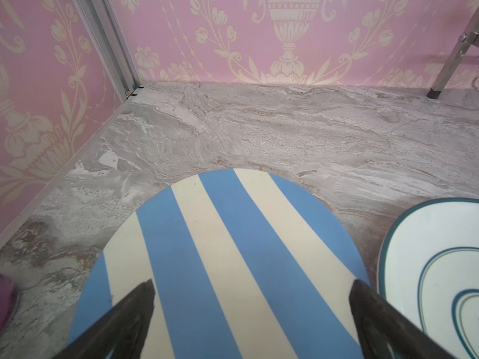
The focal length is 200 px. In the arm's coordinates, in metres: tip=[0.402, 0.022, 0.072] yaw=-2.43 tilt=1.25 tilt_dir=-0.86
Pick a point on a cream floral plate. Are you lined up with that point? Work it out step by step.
Cream floral plate: pixel (460, 262)
Where the gripper would land, going straight down: (249, 322)
Gap right in the picture ~ 0.168 m
Gap up in the picture ~ 0.036 m
Picture right, in the arm's axes = (cos(yaw), sin(yaw)) = (cos(-2.43), sin(-2.43)) = (-0.757, -0.653)
Picture up, in the arm's axes = (-sin(yaw), cos(yaw)) = (0.653, -0.757)
Move = gap right * picture right + gap up * picture up = 0.168 * (-0.757, -0.653) + 0.036 * (0.653, -0.757) = (-0.104, -0.137) m
Target = tip + move = (0.402, 0.022) + (-0.104, -0.137) = (0.298, -0.115) m
Distance to move = sqrt((-0.104)**2 + (-0.137)**2) = 0.172 m
Lined up (within 0.02 m)? 0.172 >= 0.02, so no
